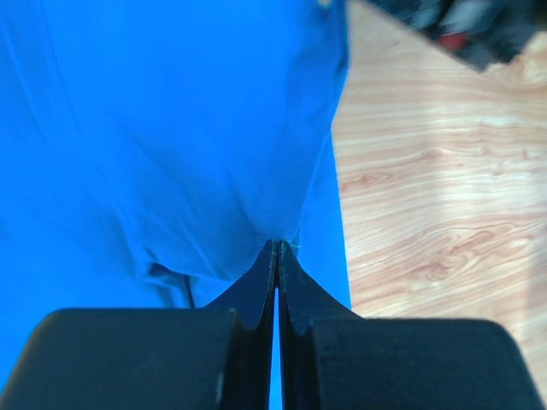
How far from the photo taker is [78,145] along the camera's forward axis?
6.04 inches

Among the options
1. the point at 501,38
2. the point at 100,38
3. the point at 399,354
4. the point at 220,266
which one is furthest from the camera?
the point at 220,266

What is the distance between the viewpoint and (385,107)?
0.228m

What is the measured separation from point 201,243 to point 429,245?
178 mm

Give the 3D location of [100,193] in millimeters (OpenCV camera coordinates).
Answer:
(-86, -7, 160)

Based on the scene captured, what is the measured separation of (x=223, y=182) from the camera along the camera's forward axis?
184 millimetres

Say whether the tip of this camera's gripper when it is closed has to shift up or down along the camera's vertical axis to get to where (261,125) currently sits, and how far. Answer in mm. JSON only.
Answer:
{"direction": "up", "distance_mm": 67}

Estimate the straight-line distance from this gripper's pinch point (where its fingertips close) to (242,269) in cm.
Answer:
4.7

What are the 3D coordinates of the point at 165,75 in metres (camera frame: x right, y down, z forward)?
(-0.057, -0.066, 0.166)

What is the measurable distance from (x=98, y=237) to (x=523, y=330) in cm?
38.0

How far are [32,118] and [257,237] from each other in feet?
0.400

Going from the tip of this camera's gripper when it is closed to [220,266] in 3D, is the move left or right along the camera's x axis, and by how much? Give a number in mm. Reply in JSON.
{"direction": "left", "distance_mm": 32}

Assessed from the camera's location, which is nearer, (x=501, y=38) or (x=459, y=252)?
(x=501, y=38)

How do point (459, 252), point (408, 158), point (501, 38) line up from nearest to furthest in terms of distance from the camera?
point (501, 38), point (408, 158), point (459, 252)

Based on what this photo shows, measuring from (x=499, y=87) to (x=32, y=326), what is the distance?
13.95 inches

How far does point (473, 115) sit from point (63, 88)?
0.276 metres

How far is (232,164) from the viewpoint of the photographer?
0.185 meters

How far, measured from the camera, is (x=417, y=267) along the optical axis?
0.257 meters

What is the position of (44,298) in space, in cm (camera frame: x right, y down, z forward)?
(-11.1, 4.3, 15.6)

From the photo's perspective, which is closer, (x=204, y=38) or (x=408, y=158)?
(x=204, y=38)

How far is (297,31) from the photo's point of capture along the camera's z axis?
0.192 meters

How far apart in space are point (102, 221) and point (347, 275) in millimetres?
147

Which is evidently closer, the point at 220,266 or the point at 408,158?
the point at 220,266

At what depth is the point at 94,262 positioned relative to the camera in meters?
0.163

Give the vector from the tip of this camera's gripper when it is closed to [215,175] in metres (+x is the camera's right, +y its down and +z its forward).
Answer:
(-0.034, -0.038, 0.033)

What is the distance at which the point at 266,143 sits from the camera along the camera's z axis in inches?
7.54

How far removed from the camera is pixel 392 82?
0.747ft
